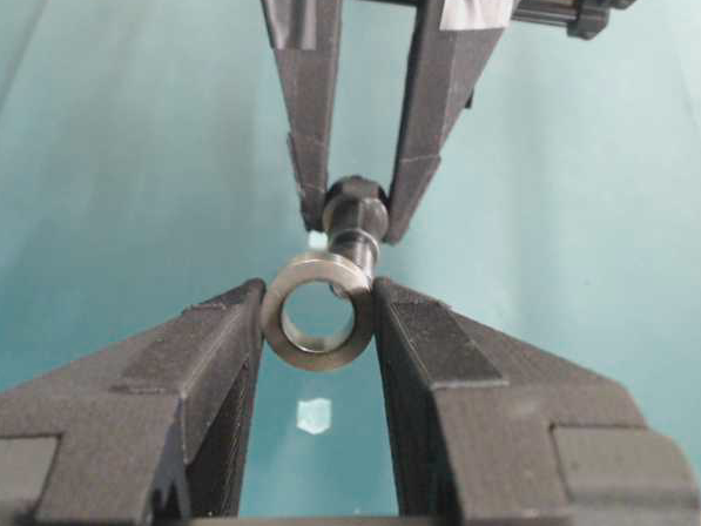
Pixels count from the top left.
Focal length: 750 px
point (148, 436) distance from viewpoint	7 cm
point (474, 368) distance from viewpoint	9 cm
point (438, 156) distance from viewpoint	20 cm
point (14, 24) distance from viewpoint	33 cm
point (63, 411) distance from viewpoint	8 cm
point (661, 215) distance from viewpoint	32 cm
